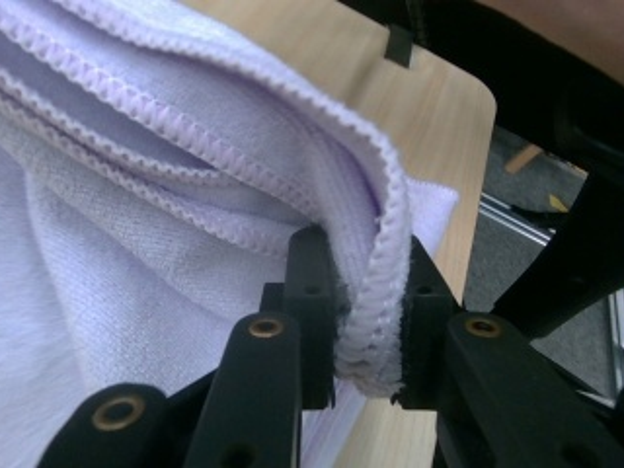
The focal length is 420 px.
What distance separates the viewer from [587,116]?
0.848 feet

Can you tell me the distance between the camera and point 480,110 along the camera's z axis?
31.3 centimetres

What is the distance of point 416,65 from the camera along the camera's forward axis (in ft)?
1.038

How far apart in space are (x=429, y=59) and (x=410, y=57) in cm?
2.0

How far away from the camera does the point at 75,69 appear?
0.326 ft

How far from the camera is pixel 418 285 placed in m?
0.083

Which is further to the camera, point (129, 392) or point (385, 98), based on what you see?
point (385, 98)

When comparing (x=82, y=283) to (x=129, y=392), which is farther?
(x=82, y=283)

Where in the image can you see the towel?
(94, 217)

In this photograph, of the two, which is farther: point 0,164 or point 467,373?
point 0,164

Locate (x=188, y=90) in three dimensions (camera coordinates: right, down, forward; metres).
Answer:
(-0.031, -0.035, 0.104)

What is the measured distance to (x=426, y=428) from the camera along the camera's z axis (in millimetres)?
179

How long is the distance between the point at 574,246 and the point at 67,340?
14.15 inches

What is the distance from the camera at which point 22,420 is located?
0.458 ft

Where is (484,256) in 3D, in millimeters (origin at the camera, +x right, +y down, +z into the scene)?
(462, 60, 1135)

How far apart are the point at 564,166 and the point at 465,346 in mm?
1597

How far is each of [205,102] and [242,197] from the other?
1.27 inches

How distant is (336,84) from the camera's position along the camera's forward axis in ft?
0.911
